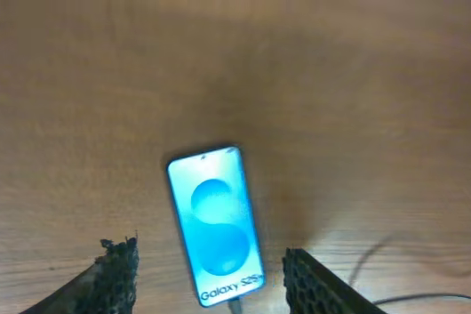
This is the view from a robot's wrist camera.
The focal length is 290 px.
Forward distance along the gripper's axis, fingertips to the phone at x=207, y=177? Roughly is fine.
18 centimetres more.
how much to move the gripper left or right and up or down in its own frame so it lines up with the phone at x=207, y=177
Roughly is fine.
It's 1 centimetre left and 7 centimetres down.
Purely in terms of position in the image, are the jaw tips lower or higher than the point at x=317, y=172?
In the image, the jaw tips appear lower than the point at x=317, y=172.
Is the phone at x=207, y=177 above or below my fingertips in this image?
In the image, the phone at x=207, y=177 is above the fingertips.
